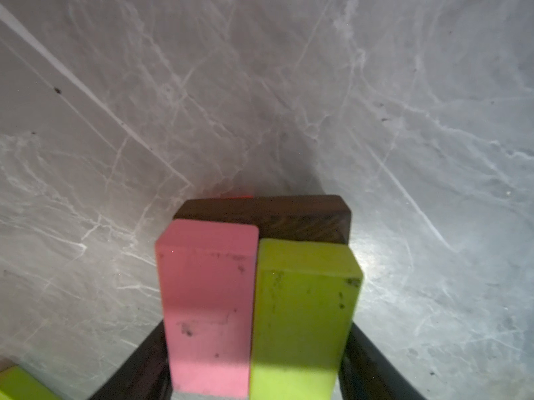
Lining my fingers up with the pink bar takes a sideways move of 14 mm left.
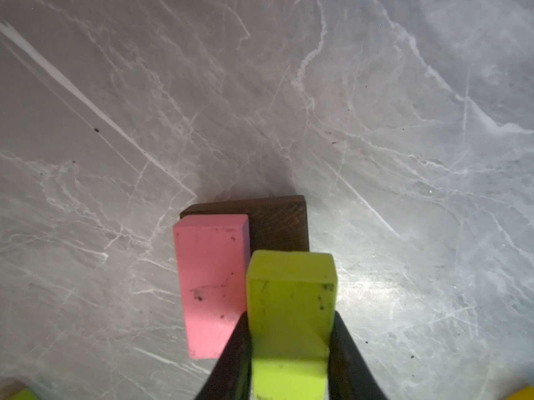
Lining my fingers up with the pink block near column 211, row 283 takes a sideways move of 32 mm left.
